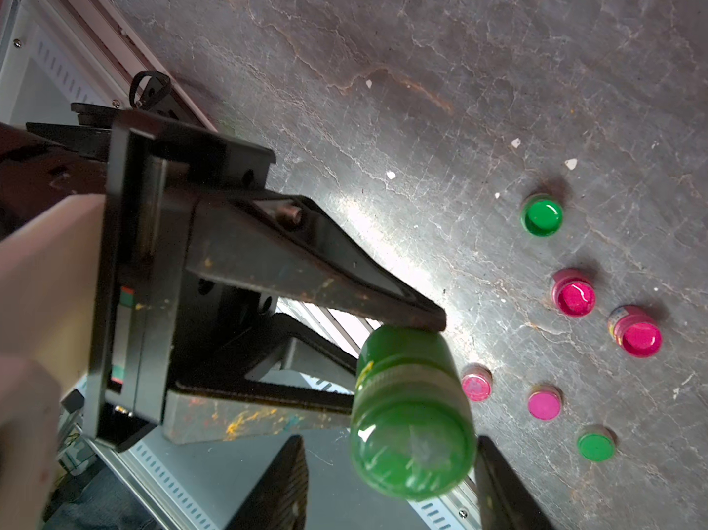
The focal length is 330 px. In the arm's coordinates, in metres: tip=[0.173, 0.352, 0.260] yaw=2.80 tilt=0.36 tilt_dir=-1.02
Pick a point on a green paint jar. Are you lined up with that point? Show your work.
Green paint jar: pixel (402, 358)
Going straight down, the gripper lands at: (394, 459)
Gap right in the image ~ -0.001 m
Gap up in the image ~ 0.025 m
Image right, in the arm's axes = (cos(yaw), sin(yaw)) = (cos(2.80), sin(2.80)) = (-0.942, 0.335)
Image up, in the arm's axes = (-sin(yaw), cos(yaw)) = (-0.335, -0.942)
Move = gap right * image right + gap up * image up = -0.001 * (-0.942, 0.335) + 0.025 * (-0.335, -0.942) = (-0.007, -0.024) m
Target = tip + move = (0.173, 0.352) + (-0.007, -0.024) = (0.166, 0.328) m
Length of the move = sqrt((-0.007)**2 + (-0.024)**2) = 0.025 m
Lined up (within 0.02 m)? 0.025 >= 0.02, so no
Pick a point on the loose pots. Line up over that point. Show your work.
Loose pots: pixel (573, 295)
Going straight down, the gripper lands at: (394, 459)
Gap right in the image ~ 0.094 m
Gap up in the image ~ -0.016 m (measured parallel to the ground, though from here the point appears above the landing spot)
Image right, in the arm's axes = (cos(yaw), sin(yaw)) = (cos(2.80), sin(2.80)) = (-0.942, 0.335)
Image up, in the arm's axes = (-sin(yaw), cos(yaw)) = (-0.335, -0.942)
Move = gap right * image right + gap up * image up = 0.094 * (-0.942, 0.335) + (-0.016) * (-0.335, -0.942) = (-0.083, 0.047) m
Target = tip + move = (0.173, 0.352) + (-0.083, 0.047) = (0.090, 0.399) m
Length of the move = sqrt((-0.083)**2 + 0.047**2) = 0.095 m
Already lined up (within 0.02 m)? 0.095 >= 0.02, so no
